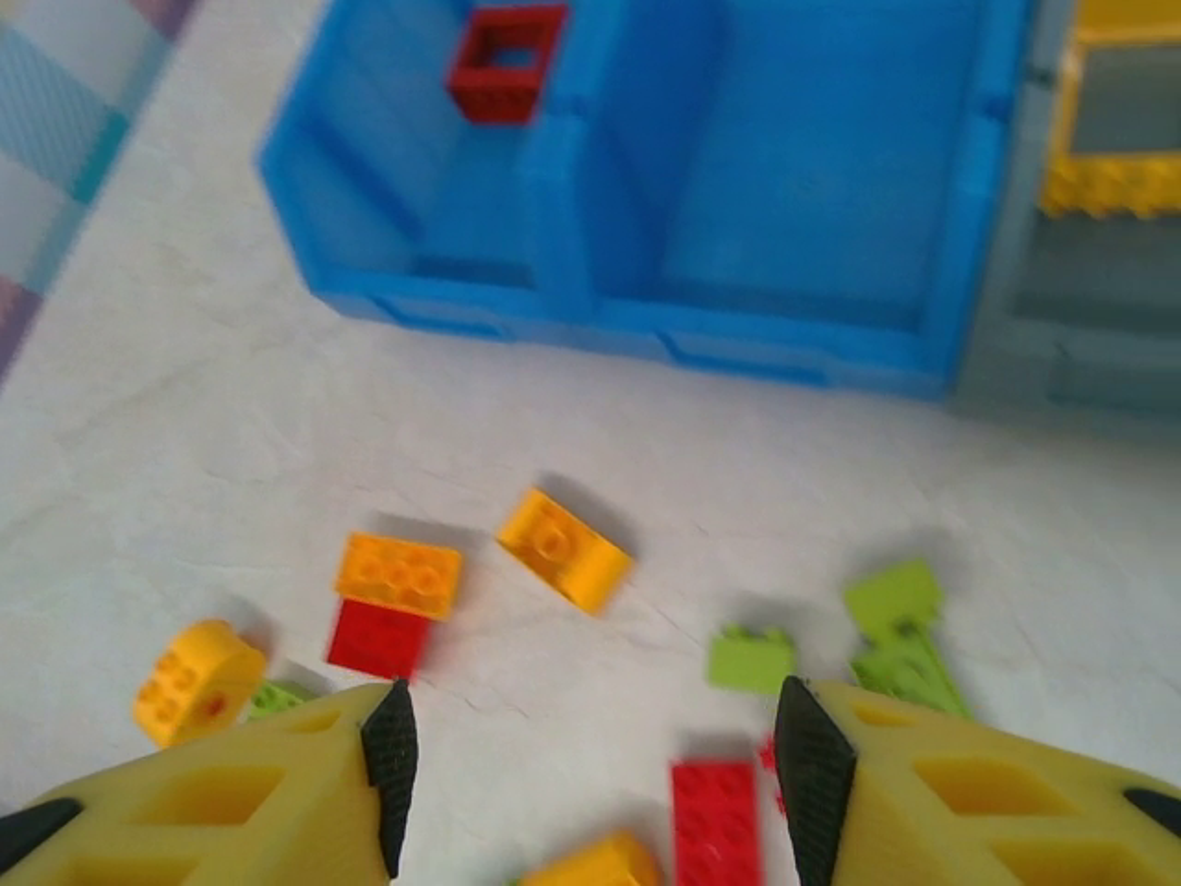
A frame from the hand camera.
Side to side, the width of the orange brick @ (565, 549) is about 0.032 m.
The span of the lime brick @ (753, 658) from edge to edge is 0.032 m.
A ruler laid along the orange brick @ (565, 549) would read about 0.059 m.
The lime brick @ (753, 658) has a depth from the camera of 0.271 m.
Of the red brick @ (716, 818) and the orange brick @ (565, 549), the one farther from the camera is the orange brick.
